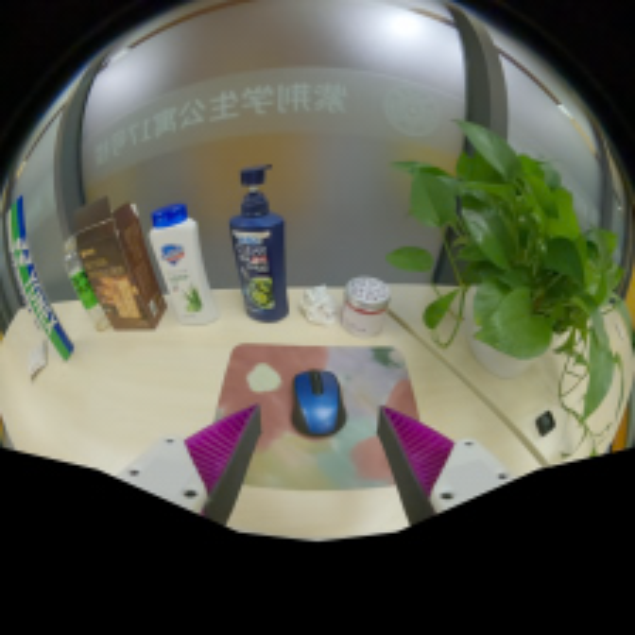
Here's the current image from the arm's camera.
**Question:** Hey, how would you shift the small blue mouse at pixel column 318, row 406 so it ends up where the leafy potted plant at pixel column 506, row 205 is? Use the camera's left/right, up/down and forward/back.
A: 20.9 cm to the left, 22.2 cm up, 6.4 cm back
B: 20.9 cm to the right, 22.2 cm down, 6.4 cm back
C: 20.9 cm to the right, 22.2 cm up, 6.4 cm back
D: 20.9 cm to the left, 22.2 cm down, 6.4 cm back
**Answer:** C: 20.9 cm to the right, 22.2 cm up, 6.4 cm back

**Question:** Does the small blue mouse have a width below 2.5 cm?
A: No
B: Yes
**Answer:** A: No

